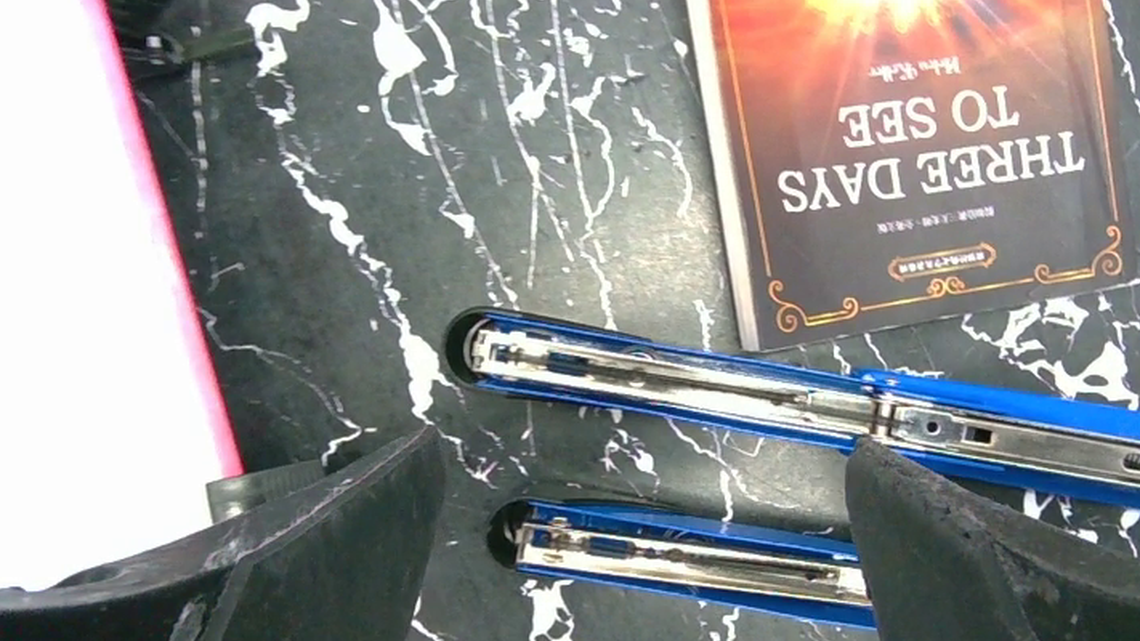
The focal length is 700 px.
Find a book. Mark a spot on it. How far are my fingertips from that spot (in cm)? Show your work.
Where the fingertips would meet: pixel (640, 448), depth ≈ 14.9 cm
Book: pixel (911, 106), depth ≈ 23.4 cm
Forward = object depth - fingertip depth = 23.4 - 14.9 = 8.5 cm
Right of the fingertips ≈ 9.1 cm
Down from the fingertips ≈ -10.6 cm
Straight-line distance = √(forward² + right² + down²) = √(8.5² + 9.1² + (-10.6)²) = 16.4 cm
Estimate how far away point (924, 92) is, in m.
0.234
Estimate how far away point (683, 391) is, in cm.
22.1
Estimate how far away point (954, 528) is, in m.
0.096
